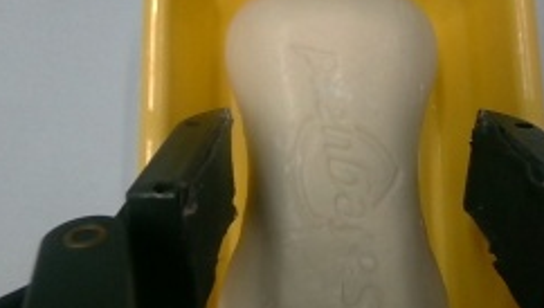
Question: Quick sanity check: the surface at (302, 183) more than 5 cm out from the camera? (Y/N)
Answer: Y

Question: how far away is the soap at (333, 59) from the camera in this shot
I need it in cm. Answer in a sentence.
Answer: The soap at (333, 59) is at a depth of 10.3 cm.

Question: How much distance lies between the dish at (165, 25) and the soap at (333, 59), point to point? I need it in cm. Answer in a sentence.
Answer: The direct distance between the dish at (165, 25) and the soap at (333, 59) works out to 4.2 cm.

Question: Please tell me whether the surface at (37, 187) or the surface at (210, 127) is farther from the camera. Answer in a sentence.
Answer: Of the surface at (37, 187) and the surface at (210, 127), the one with the larger depth is the surface at (37, 187).

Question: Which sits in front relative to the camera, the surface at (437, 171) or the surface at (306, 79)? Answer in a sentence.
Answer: From the camera's viewpoint, the closer of the surface at (437, 171) and the surface at (306, 79) is the surface at (306, 79).

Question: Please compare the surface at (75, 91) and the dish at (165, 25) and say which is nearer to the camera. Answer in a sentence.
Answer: Between the surface at (75, 91) and the dish at (165, 25), the one closer to the camera is the dish at (165, 25).

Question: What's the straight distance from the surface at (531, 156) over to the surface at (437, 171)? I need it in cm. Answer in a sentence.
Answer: The straight-line distance between the surface at (531, 156) and the surface at (437, 171) is 5.4 cm.

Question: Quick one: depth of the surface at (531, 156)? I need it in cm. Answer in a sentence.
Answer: The photo places the surface at (531, 156) at a depth of 7.7 cm.

